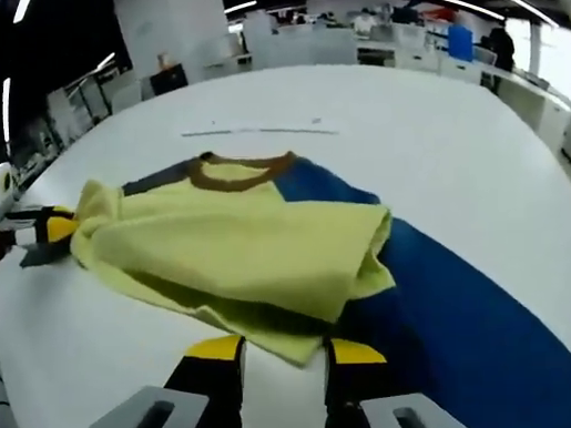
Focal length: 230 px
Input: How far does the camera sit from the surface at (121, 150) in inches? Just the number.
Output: 18.4
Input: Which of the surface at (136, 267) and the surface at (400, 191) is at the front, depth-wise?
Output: surface at (136, 267)
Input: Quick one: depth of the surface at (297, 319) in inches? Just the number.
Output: 5.1
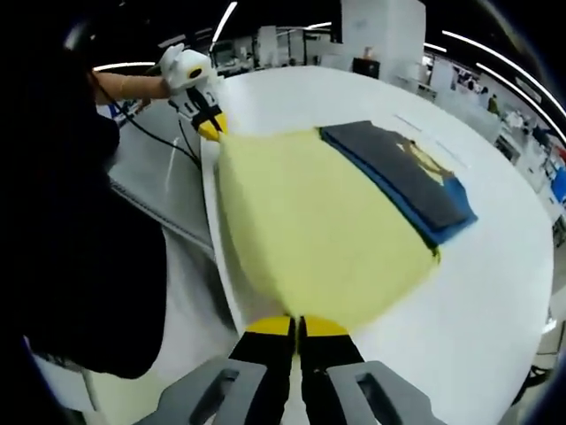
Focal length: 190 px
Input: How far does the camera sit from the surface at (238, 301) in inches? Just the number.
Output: 7.1
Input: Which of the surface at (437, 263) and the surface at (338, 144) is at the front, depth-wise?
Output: surface at (437, 263)
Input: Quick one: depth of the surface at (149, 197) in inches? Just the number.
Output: 6.7
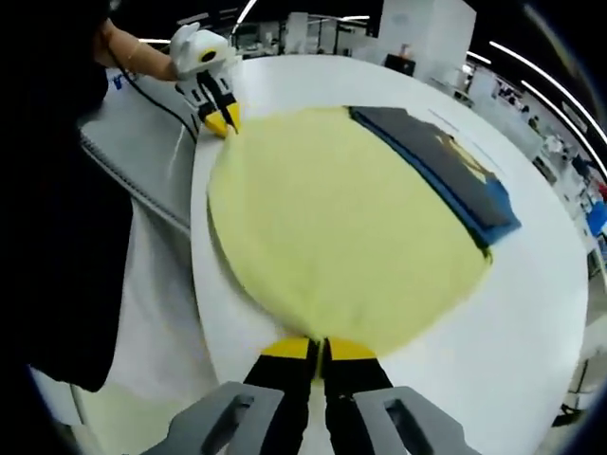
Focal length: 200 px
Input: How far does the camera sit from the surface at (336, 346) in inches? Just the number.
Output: 3.7
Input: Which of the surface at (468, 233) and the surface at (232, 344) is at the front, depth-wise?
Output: surface at (232, 344)
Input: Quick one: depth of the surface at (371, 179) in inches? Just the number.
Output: 8.1
